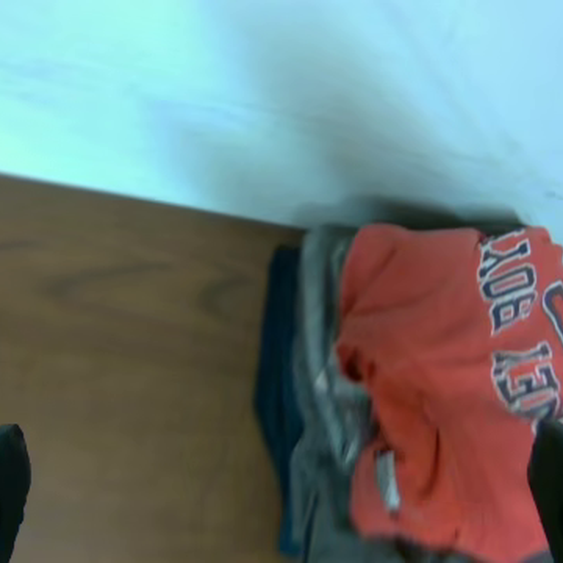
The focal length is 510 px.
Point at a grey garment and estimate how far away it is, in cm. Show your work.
Pixel: (340, 399)
Edge pixels: (321, 227), (341, 467)
Apparent size = √((341 − 321)² + (467 − 227)²) = 241 px
Physical size ≈ 18.1 cm
Distance from the camera = focal length × physical size / apparent size = 510 × 18.1 / 241 = 38.3 cm
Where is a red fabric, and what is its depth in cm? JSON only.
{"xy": [427, 280], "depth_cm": 35.7}
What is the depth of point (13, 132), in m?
0.421
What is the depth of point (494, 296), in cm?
35.6
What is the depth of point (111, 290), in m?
0.460
